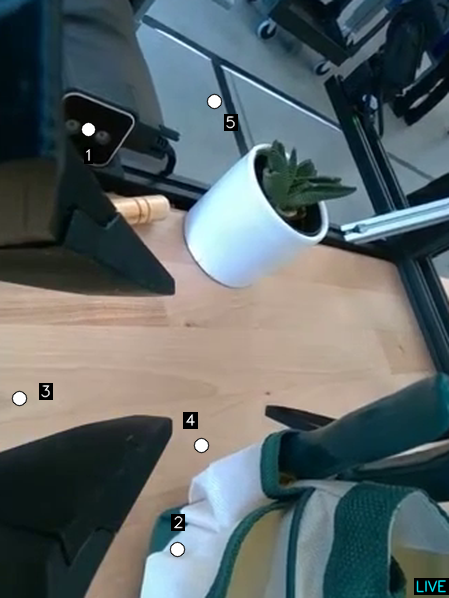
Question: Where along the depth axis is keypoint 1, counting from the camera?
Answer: roughly 0.248 m

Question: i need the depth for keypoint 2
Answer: roughly 0.182 m

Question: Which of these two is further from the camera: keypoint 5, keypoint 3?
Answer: keypoint 5

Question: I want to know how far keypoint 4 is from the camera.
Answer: roughly 0.254 m

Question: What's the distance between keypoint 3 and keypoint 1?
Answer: roughly 0.148 m

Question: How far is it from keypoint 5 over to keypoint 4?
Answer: roughly 2.032 m

